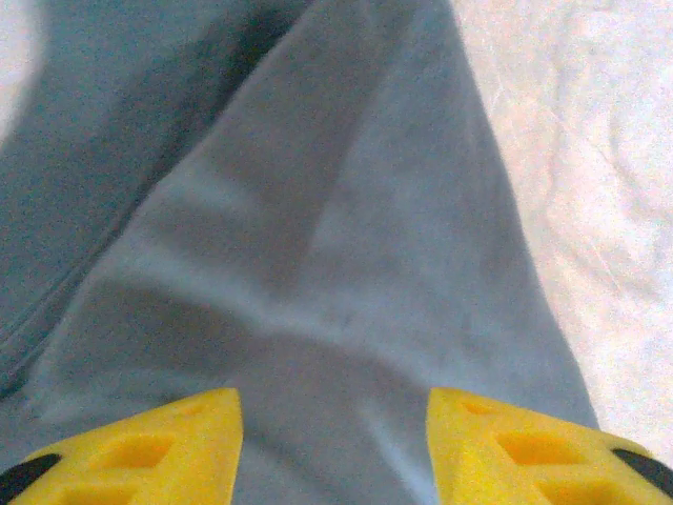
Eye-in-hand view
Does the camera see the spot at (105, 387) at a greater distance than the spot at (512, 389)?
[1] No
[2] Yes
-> 1
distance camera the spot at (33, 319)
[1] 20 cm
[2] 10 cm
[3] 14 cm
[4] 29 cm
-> 2
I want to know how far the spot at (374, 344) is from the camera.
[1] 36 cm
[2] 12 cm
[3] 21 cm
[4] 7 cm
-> 2
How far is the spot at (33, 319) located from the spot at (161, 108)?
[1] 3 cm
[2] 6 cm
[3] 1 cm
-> 2
